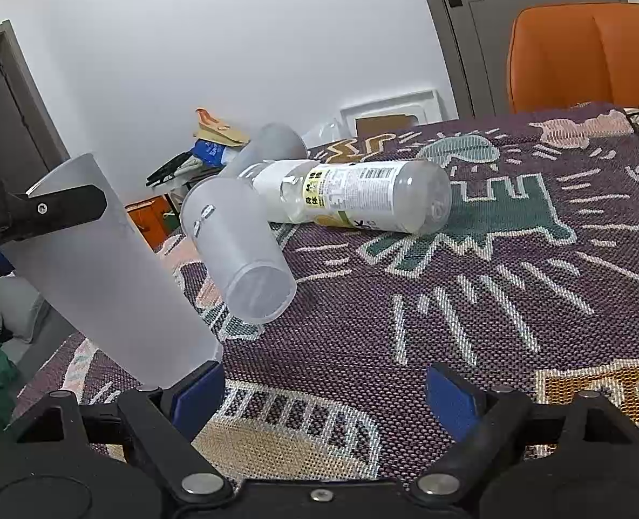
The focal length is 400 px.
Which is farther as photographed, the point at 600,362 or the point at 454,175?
the point at 454,175

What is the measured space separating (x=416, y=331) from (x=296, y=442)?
102 millimetres

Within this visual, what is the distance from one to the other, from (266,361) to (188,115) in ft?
6.871

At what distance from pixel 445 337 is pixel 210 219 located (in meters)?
0.221

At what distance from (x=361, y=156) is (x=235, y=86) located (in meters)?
1.604

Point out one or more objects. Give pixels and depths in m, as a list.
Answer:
- patterned woven cloth [499, 293]: 0.246 m

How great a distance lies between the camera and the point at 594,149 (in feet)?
1.170

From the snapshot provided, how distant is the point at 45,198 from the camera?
0.143m

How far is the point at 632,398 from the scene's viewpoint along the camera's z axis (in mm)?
146

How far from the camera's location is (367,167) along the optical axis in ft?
1.115

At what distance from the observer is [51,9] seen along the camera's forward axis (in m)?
1.761

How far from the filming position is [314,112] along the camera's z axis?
72.80 inches

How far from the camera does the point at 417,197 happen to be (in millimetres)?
308

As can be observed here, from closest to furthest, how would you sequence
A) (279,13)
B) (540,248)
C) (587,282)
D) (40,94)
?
1. (587,282)
2. (540,248)
3. (279,13)
4. (40,94)

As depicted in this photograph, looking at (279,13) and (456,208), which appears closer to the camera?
(456,208)

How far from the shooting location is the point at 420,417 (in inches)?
7.74

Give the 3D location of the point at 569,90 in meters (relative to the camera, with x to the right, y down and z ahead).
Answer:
(0.480, -0.329, 0.618)

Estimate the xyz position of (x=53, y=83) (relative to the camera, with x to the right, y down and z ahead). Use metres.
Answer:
(-1.796, -1.209, 2.098)
